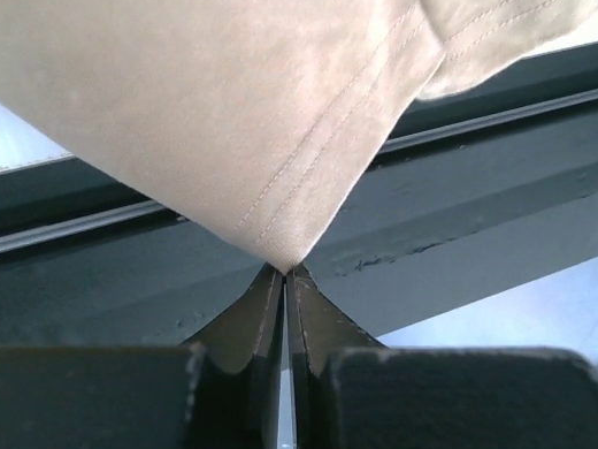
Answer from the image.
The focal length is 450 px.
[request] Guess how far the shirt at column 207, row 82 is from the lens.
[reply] 15.3 cm
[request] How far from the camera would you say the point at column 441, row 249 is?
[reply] 26.6 cm
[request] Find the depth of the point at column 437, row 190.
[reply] 23.7 cm
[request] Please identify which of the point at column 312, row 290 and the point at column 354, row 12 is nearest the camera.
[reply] The point at column 312, row 290
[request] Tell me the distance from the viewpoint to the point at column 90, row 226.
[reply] 18.3 cm
